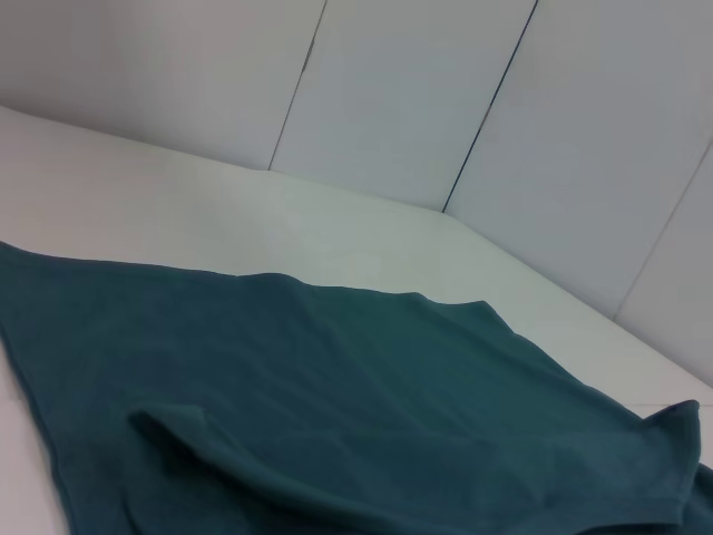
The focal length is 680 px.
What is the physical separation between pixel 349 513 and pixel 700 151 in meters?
0.80

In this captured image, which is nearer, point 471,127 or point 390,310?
point 390,310

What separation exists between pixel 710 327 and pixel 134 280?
2.447ft

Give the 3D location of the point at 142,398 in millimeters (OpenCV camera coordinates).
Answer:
(-116, 71, 382)

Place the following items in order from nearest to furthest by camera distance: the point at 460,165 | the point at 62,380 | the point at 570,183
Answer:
the point at 62,380, the point at 570,183, the point at 460,165

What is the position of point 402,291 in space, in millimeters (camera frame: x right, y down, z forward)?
(58, 21, 741)

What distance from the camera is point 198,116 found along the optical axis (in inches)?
37.09

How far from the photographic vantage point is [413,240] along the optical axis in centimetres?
98.0

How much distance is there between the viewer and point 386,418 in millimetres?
463

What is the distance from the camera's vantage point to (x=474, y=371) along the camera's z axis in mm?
600

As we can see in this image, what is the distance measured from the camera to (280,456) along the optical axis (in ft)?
1.24

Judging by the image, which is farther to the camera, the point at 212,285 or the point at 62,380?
the point at 212,285

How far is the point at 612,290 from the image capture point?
3.318ft

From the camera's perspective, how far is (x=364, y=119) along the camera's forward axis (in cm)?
108.4

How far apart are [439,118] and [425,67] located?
0.10m

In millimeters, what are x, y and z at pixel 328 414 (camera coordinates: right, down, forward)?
(-14, 92, 441)

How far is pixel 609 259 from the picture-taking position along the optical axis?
1.02 meters

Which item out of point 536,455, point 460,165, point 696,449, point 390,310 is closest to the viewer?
point 536,455

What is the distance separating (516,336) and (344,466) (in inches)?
15.29

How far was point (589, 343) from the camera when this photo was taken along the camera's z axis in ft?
2.74

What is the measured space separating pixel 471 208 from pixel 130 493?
991 mm

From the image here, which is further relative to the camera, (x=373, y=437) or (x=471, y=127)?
(x=471, y=127)

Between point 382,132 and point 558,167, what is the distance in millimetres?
289
